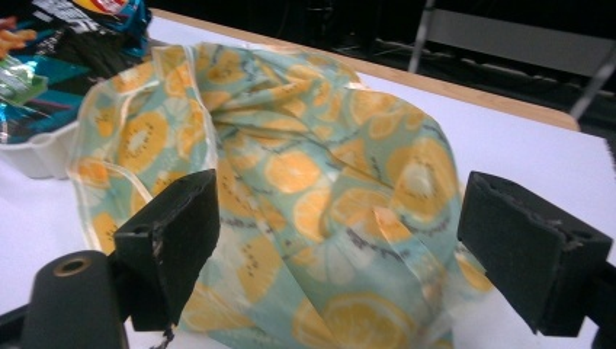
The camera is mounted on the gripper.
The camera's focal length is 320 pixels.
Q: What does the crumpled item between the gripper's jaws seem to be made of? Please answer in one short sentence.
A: It seems to be made of thin fabric.
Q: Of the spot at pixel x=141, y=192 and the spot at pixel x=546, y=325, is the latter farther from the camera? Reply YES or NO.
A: NO
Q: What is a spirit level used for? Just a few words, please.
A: Checking if a surface is level
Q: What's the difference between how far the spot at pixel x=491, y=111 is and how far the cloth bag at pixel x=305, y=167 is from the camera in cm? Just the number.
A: 11.2
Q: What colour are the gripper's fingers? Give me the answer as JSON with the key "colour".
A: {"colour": "black"}
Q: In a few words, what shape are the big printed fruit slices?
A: Round, like circles
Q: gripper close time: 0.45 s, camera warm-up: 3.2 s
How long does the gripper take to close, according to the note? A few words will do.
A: 0.45 s
